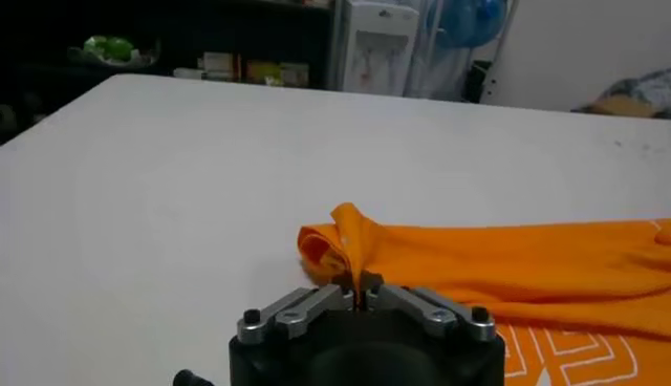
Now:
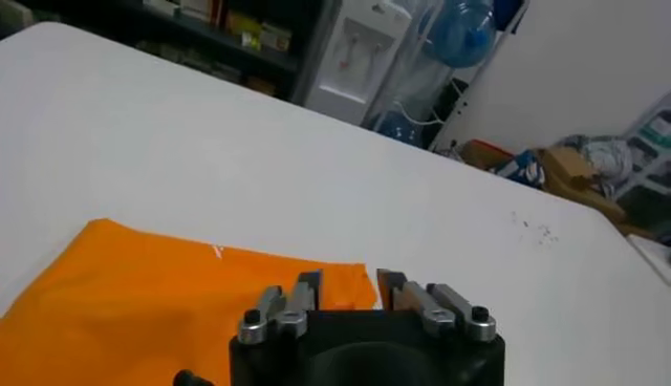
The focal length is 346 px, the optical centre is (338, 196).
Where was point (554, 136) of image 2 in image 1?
[594, 92]
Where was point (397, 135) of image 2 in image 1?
hidden
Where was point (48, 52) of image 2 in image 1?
[125, 94]
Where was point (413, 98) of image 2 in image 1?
[439, 92]
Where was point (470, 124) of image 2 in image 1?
[503, 100]
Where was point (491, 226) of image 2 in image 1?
[584, 150]
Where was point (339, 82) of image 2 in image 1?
[364, 94]
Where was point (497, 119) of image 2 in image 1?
[530, 89]
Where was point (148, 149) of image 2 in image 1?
[232, 142]
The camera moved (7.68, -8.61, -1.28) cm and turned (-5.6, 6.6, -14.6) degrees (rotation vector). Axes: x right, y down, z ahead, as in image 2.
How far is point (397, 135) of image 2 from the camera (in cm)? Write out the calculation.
Match in image 1: hidden, so can't triangulate
Depth ~ 186.5 cm
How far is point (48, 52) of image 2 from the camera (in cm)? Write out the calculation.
Match in image 1: (125, 94)
Lens distortion: small
With the camera's turn undone = (125, 94) rotated by (5.6, -6.6, 14.6) degrees = (97, -17)
Parallax in y = -17 - 52 = -69 px
Pixels from centre = -17 - 196 = -213 px
Depth = (focal length * move down - pixels from centre * move ahead) / parallax = (346 * (-8.61) - (-213) * (-1.28)) / (-69) = (-2979.06 - 272.64) / (-69) = -3251.7 / (-69) = 47.1 cm
